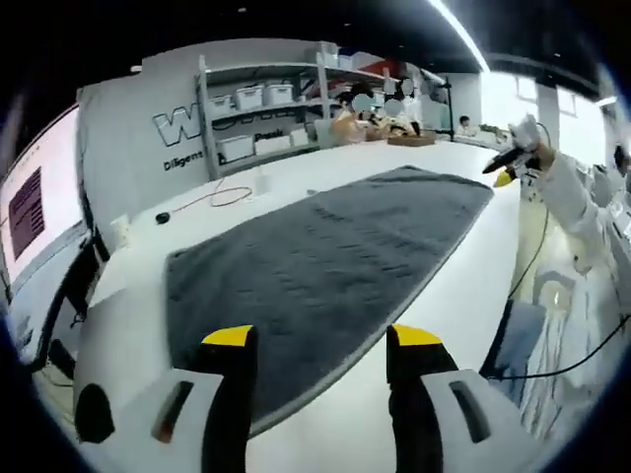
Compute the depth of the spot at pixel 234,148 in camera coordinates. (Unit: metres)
~2.090 metres.
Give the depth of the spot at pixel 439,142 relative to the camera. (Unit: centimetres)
~149.0 centimetres.
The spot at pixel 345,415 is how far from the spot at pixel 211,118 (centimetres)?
~235.2 centimetres.
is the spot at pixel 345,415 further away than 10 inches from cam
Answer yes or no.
No.
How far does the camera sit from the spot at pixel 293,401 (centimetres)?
~11.7 centimetres.
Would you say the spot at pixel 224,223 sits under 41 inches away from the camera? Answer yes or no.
Yes.
